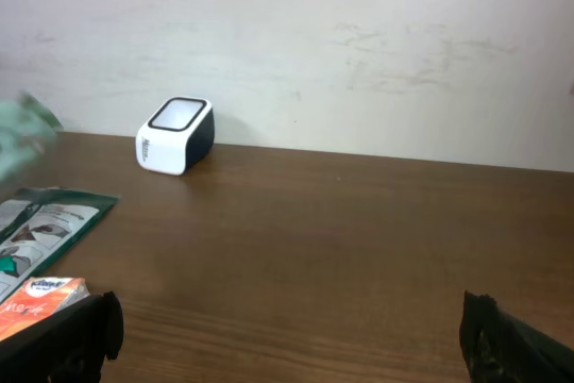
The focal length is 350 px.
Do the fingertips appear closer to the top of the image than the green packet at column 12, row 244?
No.

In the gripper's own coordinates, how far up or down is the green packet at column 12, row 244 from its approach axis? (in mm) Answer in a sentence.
The up/down move of the end effector in its own frame that lines it up with the green packet at column 12, row 244 is 126 mm down.

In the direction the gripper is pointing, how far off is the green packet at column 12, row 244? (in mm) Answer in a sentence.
To be level with the green packet at column 12, row 244, the gripper must still advance 224 mm.

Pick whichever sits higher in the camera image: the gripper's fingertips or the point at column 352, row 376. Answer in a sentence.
The gripper's fingertips are higher in the camera image.

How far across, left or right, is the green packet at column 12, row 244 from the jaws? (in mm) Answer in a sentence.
The left-right offset of the green packet at column 12, row 244 with respect to the end effector is 280 mm to the left.

